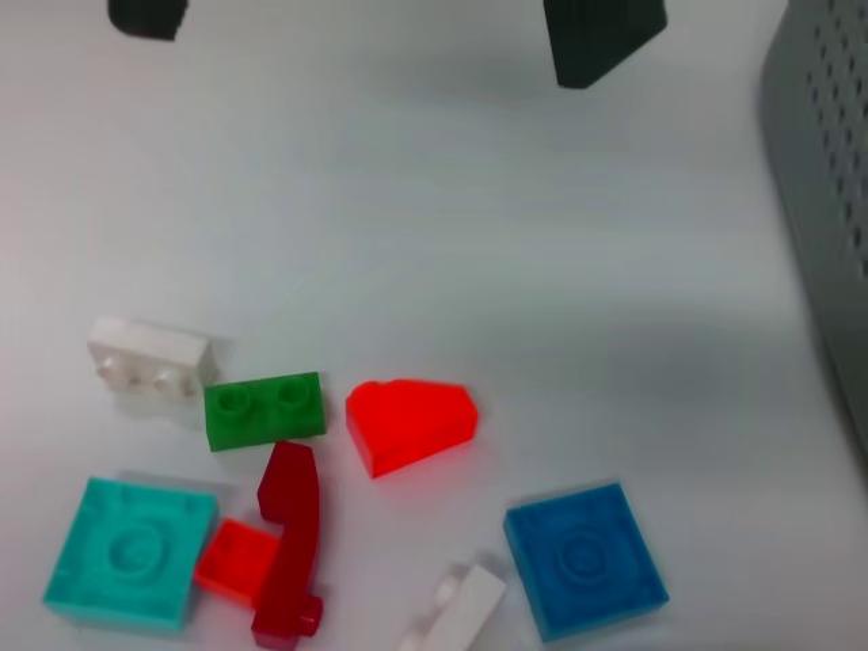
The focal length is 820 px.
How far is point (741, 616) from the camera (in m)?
0.207
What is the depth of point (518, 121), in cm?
30.5
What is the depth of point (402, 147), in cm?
29.3
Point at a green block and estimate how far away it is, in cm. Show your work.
Location: (258, 412)
Opposite edges: (207, 419), (322, 401)
Apparent size = √((322 - 207)² + (419 - 401)²) = 116 px
Actual size ≈ 3.0 cm
Depth = focal length × actual size / apparent size = 820 × 3.0 / 116 = 21.2 cm
